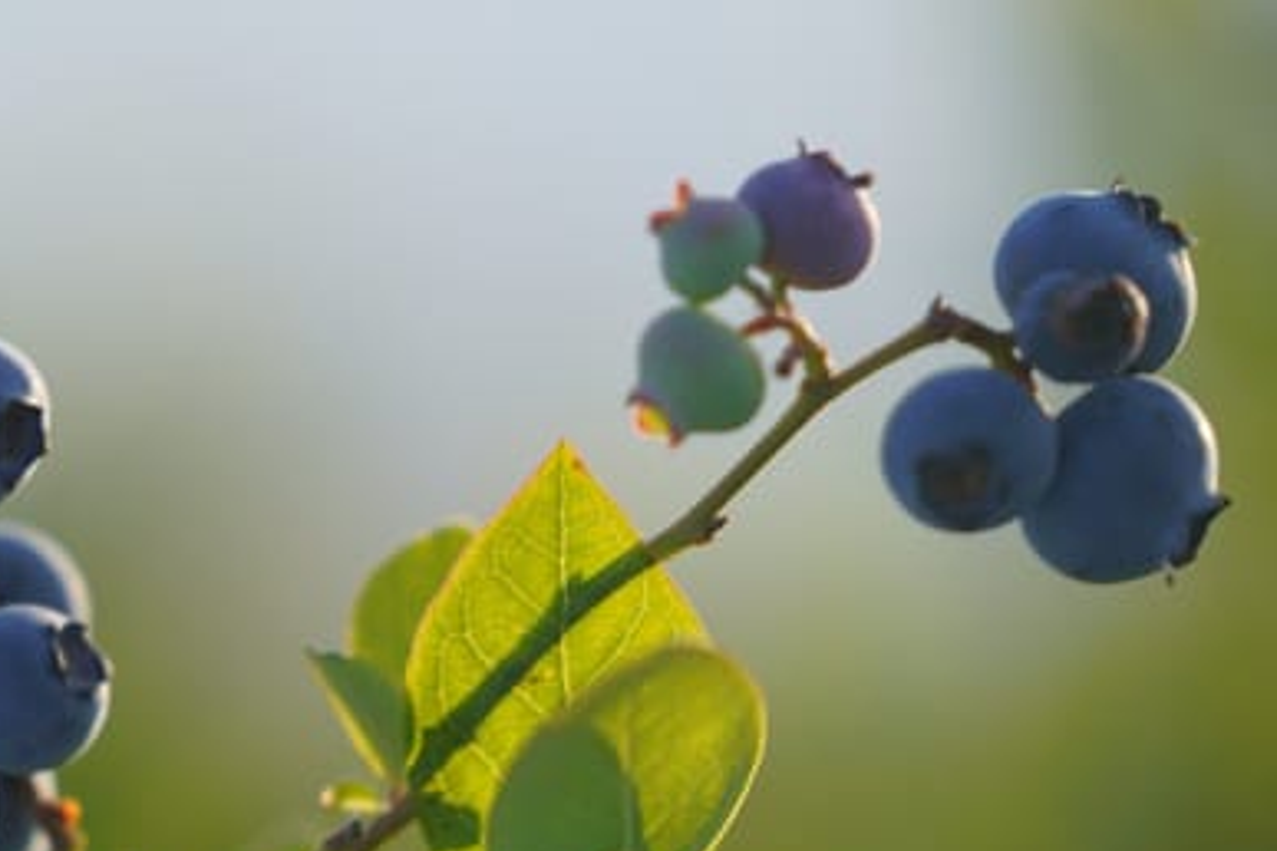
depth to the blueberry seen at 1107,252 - 28 cm
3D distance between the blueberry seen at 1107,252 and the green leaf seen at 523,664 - 5 cm
